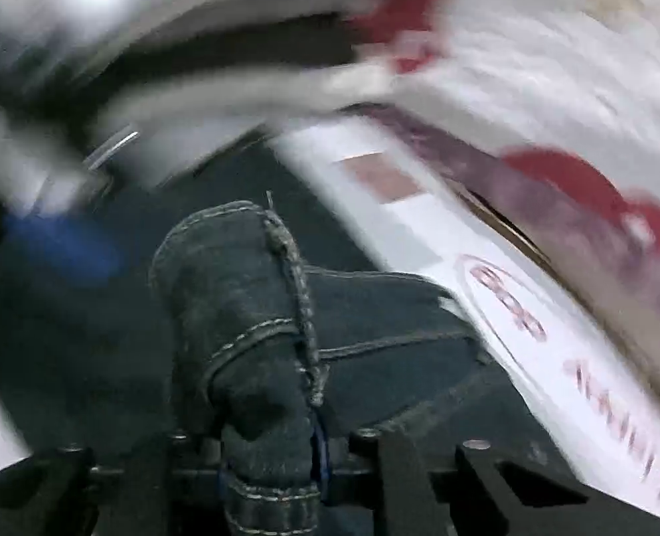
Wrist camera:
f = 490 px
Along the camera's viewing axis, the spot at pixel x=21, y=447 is 20.3 cm out.
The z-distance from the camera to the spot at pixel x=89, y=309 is 27.1 cm.
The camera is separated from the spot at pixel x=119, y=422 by 23.0 cm.
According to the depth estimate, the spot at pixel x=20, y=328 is 24.8 cm from the camera.
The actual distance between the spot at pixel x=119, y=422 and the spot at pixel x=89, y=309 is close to 7.6 cm.
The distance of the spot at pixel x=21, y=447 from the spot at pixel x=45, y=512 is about 18.8 cm.
